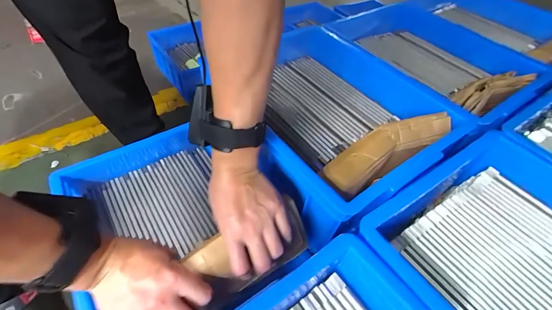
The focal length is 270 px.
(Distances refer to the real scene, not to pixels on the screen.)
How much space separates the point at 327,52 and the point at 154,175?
0.407 metres

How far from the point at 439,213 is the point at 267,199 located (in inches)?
15.64

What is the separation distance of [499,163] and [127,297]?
0.459 m

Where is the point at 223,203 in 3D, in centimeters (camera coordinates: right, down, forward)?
(-5.8, 5.3, 29.0)

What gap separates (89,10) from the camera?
0.417 m

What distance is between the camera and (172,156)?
502 mm

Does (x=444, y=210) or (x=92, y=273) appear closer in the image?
(x=92, y=273)

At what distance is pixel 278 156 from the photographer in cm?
32.9

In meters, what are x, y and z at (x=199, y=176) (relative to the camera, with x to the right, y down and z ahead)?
(-0.140, 0.040, 0.483)

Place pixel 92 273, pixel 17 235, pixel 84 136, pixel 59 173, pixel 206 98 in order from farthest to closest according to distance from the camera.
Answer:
1. pixel 84 136
2. pixel 59 173
3. pixel 206 98
4. pixel 92 273
5. pixel 17 235

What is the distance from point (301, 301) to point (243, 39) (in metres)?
0.243

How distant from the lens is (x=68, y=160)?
748 mm

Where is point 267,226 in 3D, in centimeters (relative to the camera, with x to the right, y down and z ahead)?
(-1.0, 7.5, 27.9)

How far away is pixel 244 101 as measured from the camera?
25.6 cm

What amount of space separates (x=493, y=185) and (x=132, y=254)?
45.1cm

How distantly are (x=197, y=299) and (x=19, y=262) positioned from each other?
146mm

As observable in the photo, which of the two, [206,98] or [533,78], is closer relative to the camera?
[206,98]

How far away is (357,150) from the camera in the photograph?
0.344 m

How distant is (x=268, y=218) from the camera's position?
10.99 inches

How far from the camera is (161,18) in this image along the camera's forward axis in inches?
50.62

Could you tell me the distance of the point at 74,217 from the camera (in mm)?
235

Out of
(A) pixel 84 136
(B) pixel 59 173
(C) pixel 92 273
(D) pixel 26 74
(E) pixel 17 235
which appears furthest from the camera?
(D) pixel 26 74

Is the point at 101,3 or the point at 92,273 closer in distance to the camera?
the point at 92,273
